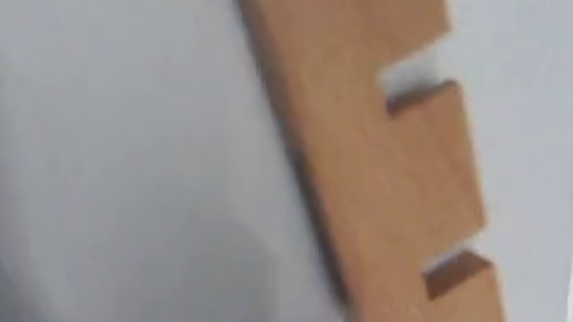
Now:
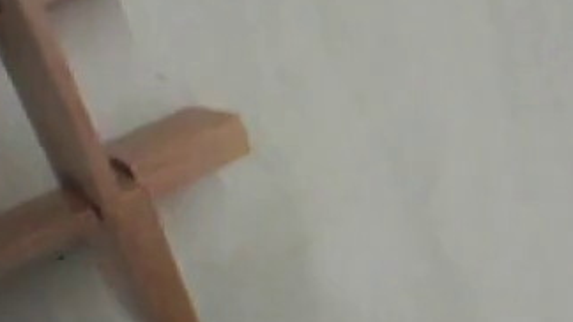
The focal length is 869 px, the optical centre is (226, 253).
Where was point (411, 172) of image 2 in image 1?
out of view
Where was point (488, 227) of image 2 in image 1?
out of view
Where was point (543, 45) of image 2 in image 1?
out of view
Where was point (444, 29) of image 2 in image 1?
out of view
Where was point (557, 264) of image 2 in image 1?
out of view
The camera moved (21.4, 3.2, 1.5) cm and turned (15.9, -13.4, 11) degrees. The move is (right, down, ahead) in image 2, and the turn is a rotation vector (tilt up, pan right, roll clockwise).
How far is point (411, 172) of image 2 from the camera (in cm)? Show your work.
Same point in image 1: out of view, so can't triangulate
Estimated depth: about 16.3 cm
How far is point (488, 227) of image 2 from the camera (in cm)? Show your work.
Same point in image 1: out of view, so can't triangulate
Estimated depth: about 16.9 cm
